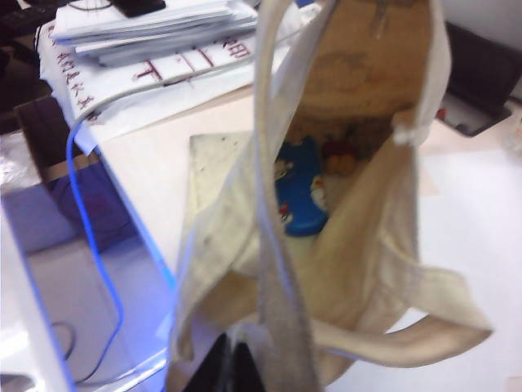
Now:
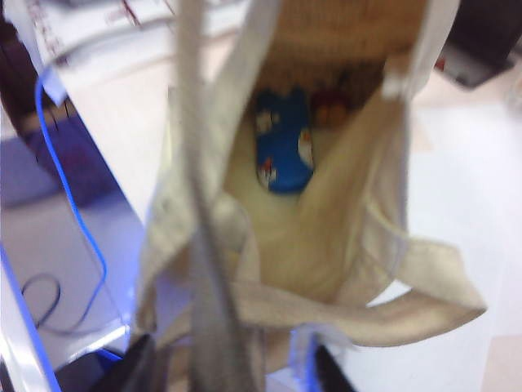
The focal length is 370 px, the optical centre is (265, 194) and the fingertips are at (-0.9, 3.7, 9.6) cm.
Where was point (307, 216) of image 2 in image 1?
[324, 256]
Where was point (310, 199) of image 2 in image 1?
[326, 240]
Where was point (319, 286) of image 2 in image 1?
[338, 320]
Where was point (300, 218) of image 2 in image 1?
[317, 259]
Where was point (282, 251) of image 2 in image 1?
[302, 289]
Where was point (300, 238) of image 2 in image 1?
[318, 277]
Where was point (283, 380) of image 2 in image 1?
out of view
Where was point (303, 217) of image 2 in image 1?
[319, 258]
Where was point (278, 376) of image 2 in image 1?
out of view
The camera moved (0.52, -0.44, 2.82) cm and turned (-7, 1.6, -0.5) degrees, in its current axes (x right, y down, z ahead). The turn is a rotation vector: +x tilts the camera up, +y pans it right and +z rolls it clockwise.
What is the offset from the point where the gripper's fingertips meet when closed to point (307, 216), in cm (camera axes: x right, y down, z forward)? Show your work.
Match in image 1: (324, 256)
Lens distortion: small
With the camera's turn undone = (324, 256) rotated by (7, -1.6, 0.5) degrees = (312, 211)
Shift in x = 312 - 307 = 5 px, too small to triangulate
Depth: about 34.8 cm
Right of the camera = (x - centre x) * depth / focal length = (307 - 265) * 34.8 / 370 = 4.0 cm
Down from the camera = (y - centre y) * depth / focal length = (216 - 194) * 34.8 / 370 = 2.1 cm
From the fingertips = (right, down, depth) - fingertips = (4.0, 2.1, 34.8) - (-0.9, 3.7, 9.6) = (4.9, -1.6, 25.2) cm
Between the fingers? no
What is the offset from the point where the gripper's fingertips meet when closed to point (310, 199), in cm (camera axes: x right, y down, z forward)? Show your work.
Match in image 1: (326, 240)
Lens distortion: small
With the camera's turn undone = (326, 240) rotated by (7, -1.6, 0.5) degrees = (315, 195)
Shift in x = 315 - 310 = 5 px, too small to triangulate
Depth: about 34.7 cm
Right of the camera = (x - centre x) * depth / focal length = (310 - 265) * 34.7 / 370 = 4.2 cm
Down from the camera = (y - centre y) * depth / focal length = (199 - 194) * 34.7 / 370 = 0.5 cm
From the fingertips = (right, down, depth) - fingertips = (4.2, 0.5, 34.7) - (-0.9, 3.7, 9.6) = (5.1, -3.2, 25.1) cm
Between the fingers? no
